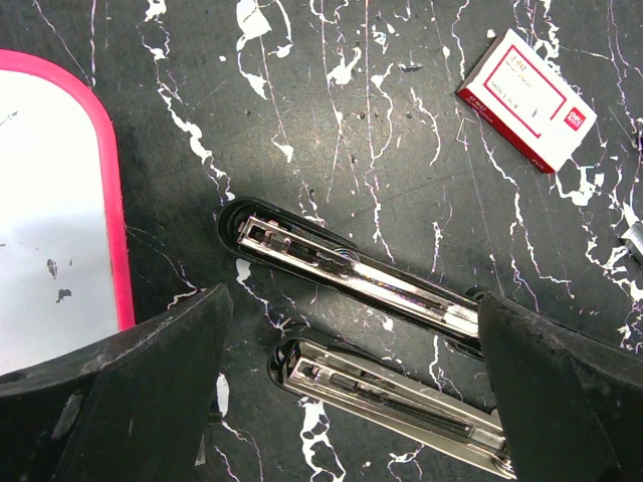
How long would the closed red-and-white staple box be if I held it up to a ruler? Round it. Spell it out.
seven centimetres
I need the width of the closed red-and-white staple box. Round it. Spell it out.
four centimetres
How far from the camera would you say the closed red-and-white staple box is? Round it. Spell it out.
twenty-two centimetres
